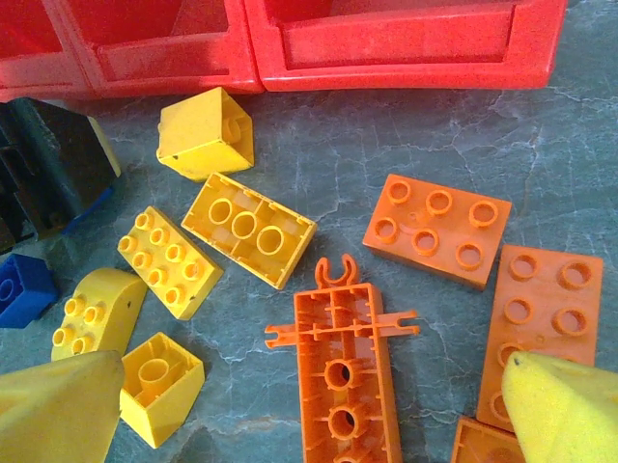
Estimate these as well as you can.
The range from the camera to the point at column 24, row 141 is 6.9 inches.
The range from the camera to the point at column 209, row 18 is 10.0 inches.
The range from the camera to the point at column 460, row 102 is 6.8 inches.
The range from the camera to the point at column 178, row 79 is 7.9 inches.
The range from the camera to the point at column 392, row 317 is 5.4 inches.
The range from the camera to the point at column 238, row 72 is 7.2 inches.
